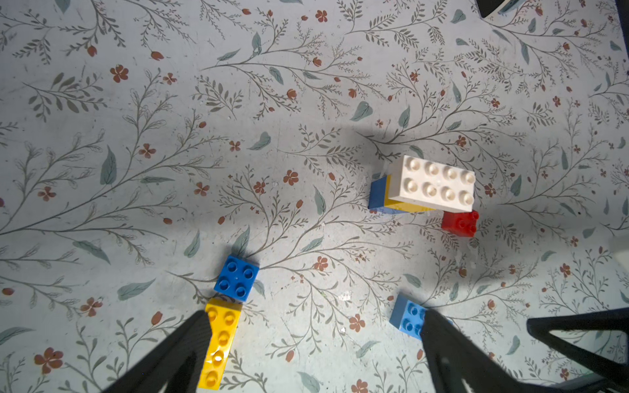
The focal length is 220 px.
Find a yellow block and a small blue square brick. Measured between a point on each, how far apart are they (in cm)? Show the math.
Yellow block: at (223, 311), depth ~ 20.2 cm
Small blue square brick: at (234, 284), depth ~ 20.7 cm
Gap across the image ~ 2.4 cm
Depth gap = 20.7 - 20.2 = 0.5 cm
Distance = sqrt(gap across the image**2 + depth gap**2) = sqrt(2.4**2 + 0.5**2) = 2.5 cm
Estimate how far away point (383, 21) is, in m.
0.300
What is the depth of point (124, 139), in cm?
21.7
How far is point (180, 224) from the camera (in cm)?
21.9
